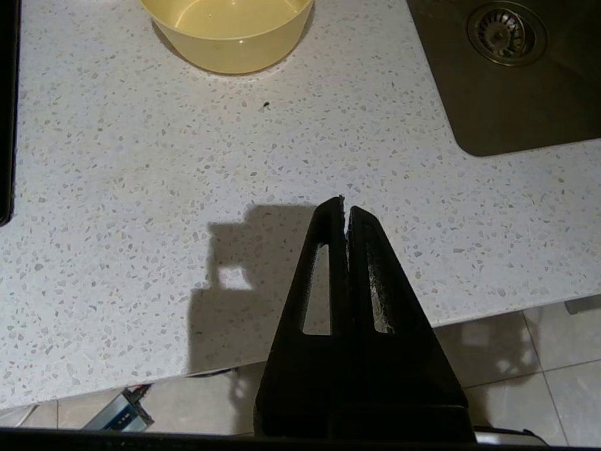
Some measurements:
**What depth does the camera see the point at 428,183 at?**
About 10.3in.

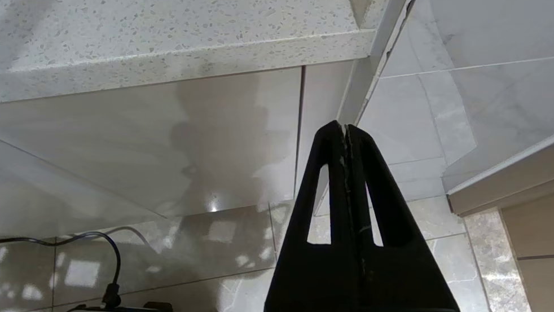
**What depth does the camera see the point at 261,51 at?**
About 11.1in.

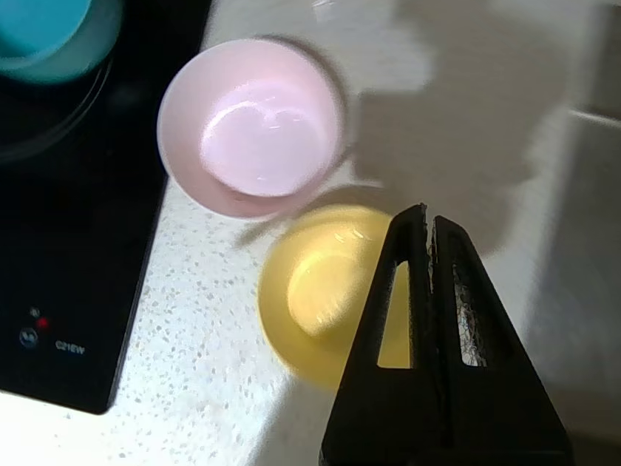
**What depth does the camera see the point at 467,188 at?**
About 14.1in.

